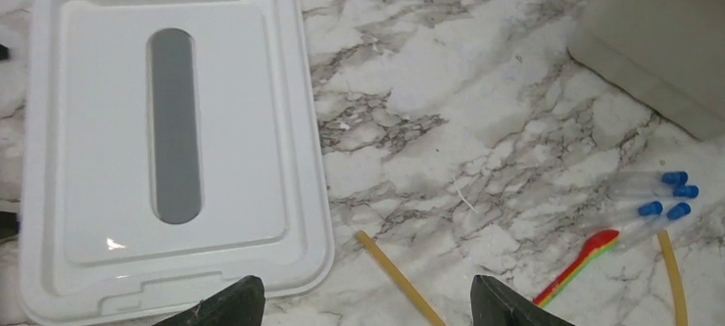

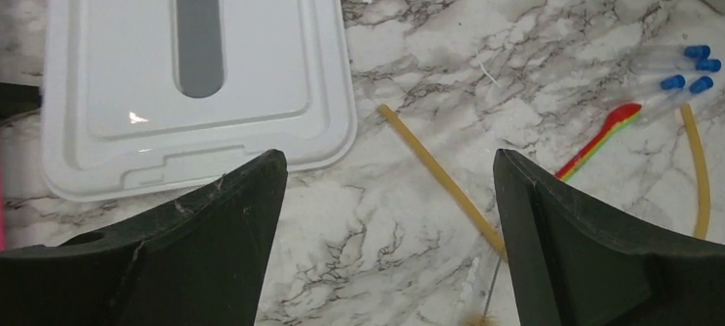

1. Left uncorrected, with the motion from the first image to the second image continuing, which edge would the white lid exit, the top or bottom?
Top
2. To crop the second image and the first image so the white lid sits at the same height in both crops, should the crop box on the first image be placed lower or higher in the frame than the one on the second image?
Lower
